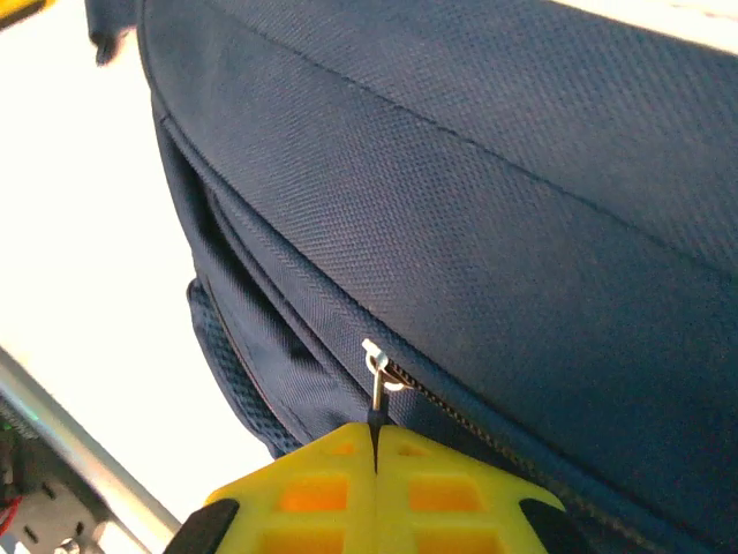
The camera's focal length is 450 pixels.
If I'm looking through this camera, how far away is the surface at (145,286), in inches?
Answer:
Around 10.4 in
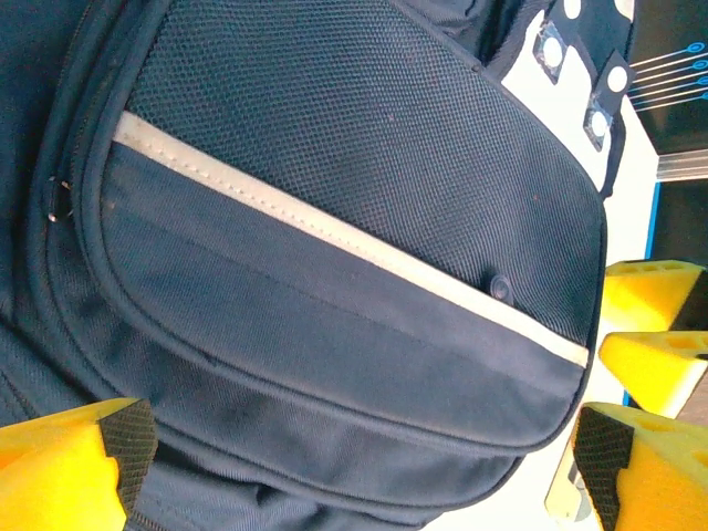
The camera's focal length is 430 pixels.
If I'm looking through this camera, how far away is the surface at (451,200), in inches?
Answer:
Around 7.2 in
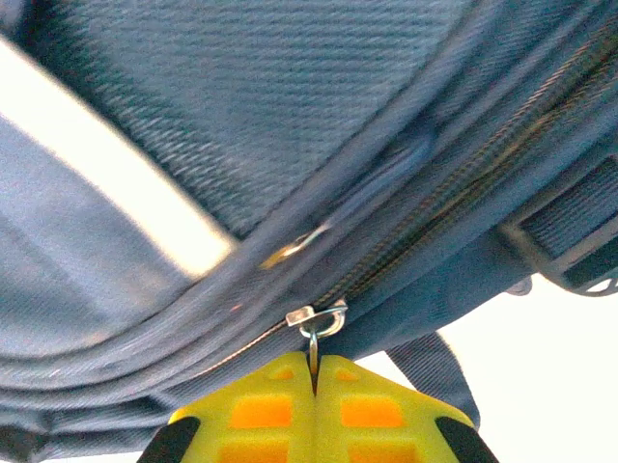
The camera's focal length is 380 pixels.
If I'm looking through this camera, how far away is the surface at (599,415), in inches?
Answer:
Around 6.6 in
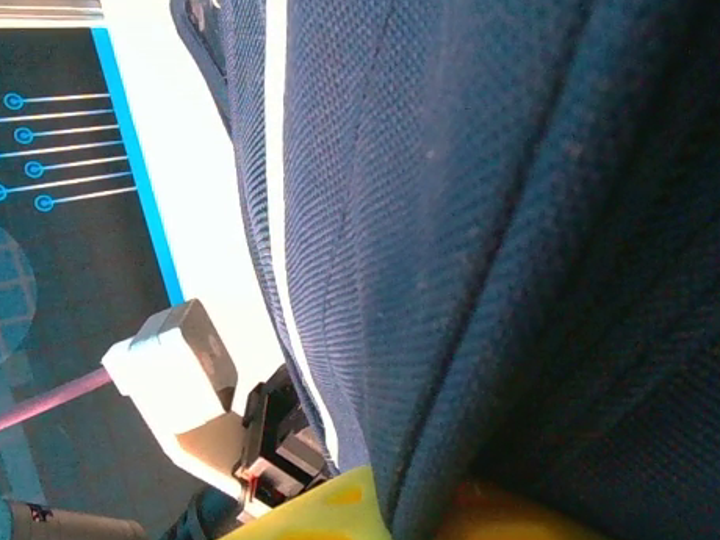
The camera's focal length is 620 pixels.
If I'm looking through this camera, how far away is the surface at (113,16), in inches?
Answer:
Around 24.7 in
